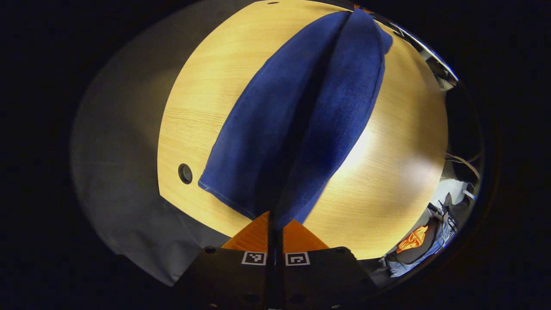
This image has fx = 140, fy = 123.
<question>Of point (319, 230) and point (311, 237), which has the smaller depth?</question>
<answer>point (311, 237)</answer>
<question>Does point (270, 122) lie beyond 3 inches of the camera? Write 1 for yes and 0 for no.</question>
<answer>1</answer>
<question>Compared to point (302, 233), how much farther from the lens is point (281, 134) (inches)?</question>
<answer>2.9 inches</answer>
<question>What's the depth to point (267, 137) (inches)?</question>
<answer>6.7 inches</answer>
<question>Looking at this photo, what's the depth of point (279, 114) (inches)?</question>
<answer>6.4 inches</answer>
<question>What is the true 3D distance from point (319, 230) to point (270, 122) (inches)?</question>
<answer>8.0 inches</answer>
